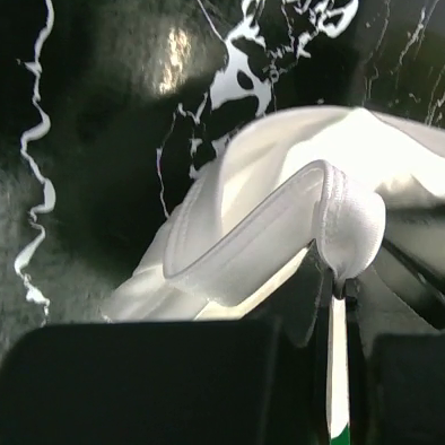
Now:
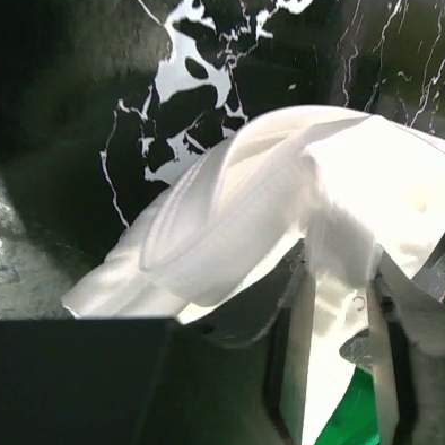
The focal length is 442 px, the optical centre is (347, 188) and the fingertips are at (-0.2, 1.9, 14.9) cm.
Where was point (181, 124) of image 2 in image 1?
[225, 129]
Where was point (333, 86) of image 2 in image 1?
[354, 103]
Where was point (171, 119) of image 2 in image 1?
[218, 123]
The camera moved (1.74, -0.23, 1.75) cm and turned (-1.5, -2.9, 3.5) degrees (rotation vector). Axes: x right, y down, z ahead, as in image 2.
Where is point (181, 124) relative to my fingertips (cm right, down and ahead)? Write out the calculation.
Same point in image 1: (225, 129)
Lens distortion: small
With the camera's turn undone = (225, 129) rotated by (1.5, 2.9, -3.5) degrees = (245, 125)
Disparity in x = 245 - 181 = 64 px
Pixels from centre = 245 - 347 = -102 px
Depth = (focal length * move right - pixels from centre * move ahead) / disparity = (442 * 1.74 - (-102) * 1.75) / 64 = (769.08 - (-178.5)) / 64 = 947.58 / 64 = 14.8 cm
Right of the camera = (x - centre x) * depth / focal length = (181 - 347) * 14.8 / 442 = -5.6 cm
Down from the camera = (y - centre y) * depth / focal length = (124 - 188) * 14.8 / 442 = -2.1 cm
Offset = (right, down, depth) - fingertips = (-5.6, -2.1, 14.8) - (-0.2, 1.9, 14.9) = (-5.4, -4.0, -0.1) cm
Is that point where the fingertips would close? no
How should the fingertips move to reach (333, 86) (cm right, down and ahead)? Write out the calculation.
Same point in image 1: (354, 103)
Lens distortion: small
With the camera's turn undone = (354, 103) rotated by (1.5, 2.9, -3.5) degrees = (371, 90)
Disparity in x = 371 - 333 = 38 px
Pixels from centre = 371 - 347 = 24 px
Depth = (focal length * move right - pixels from centre * move ahead) / disparity = (442 * 1.74 - 24 * 1.75) / 38 = (769.08 - 42) / 38 = 727.08 / 38 = 19.1 cm
Right of the camera = (x - centre x) * depth / focal length = (333 - 347) * 19.1 / 442 = -0.6 cm
Down from the camera = (y - centre y) * depth / focal length = (86 - 188) * 19.1 / 442 = -4.4 cm
Offset = (right, down, depth) - fingertips = (-0.6, -4.4, 19.1) - (-0.2, 1.9, 14.9) = (-0.4, -6.3, 4.2) cm
Is that point where the fingertips would close? no
